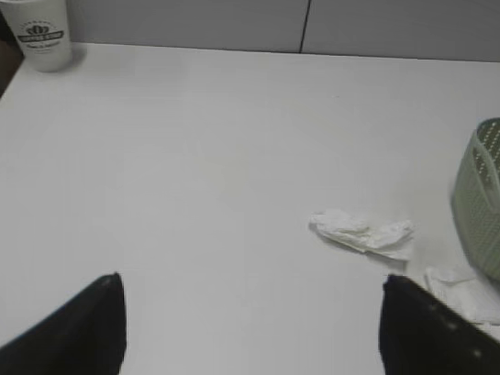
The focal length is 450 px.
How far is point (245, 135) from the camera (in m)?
0.54
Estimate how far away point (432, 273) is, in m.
0.44
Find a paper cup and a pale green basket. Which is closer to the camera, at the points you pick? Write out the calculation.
Paper cup: at (32, 7), depth ≈ 53.0 cm
Pale green basket: at (493, 203), depth ≈ 40.2 cm
Compare the depths: 40.2 < 53.0
Closer: pale green basket
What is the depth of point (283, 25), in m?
0.63
